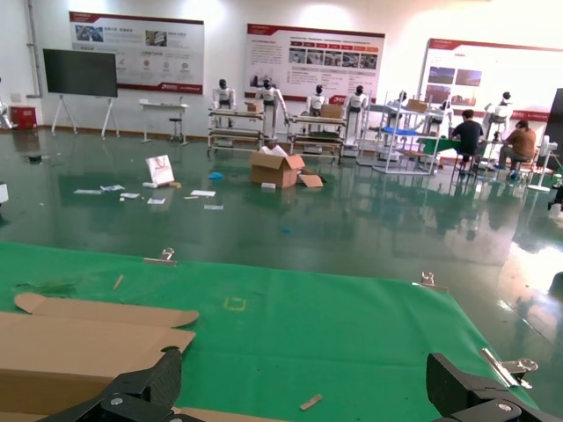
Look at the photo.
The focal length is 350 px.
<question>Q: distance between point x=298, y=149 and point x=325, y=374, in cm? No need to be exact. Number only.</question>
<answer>696</answer>
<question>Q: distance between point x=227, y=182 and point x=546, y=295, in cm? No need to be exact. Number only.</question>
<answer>350</answer>
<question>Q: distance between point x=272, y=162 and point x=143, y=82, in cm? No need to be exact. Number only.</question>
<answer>484</answer>
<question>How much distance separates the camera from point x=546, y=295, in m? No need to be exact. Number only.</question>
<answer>2.52</answer>
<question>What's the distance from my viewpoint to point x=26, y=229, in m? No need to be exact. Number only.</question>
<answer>2.58</answer>
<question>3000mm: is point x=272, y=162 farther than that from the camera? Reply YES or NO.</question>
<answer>YES.</answer>
